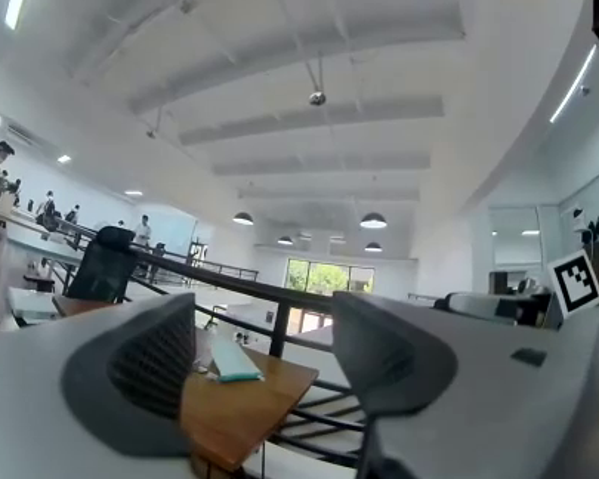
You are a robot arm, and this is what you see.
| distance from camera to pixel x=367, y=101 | 3.05 m |
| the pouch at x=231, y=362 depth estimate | 0.73 m |
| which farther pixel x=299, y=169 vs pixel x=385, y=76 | pixel x=299, y=169 |
